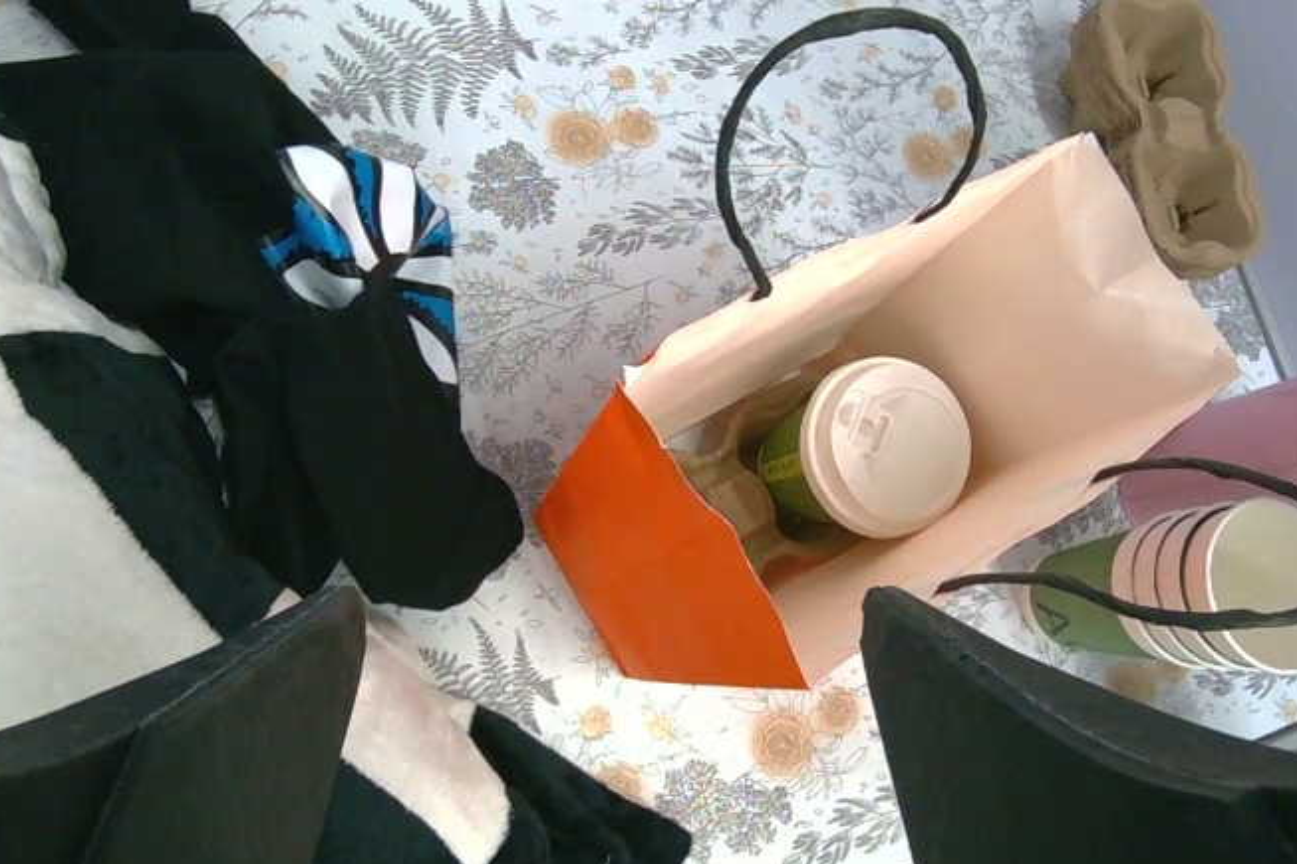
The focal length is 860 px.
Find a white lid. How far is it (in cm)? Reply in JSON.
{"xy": [886, 432], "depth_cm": 41.8}
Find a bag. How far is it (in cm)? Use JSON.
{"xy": [1019, 292], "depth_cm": 37.3}
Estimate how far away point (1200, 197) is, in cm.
62.0
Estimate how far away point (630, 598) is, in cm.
39.3
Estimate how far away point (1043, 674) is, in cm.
10.0
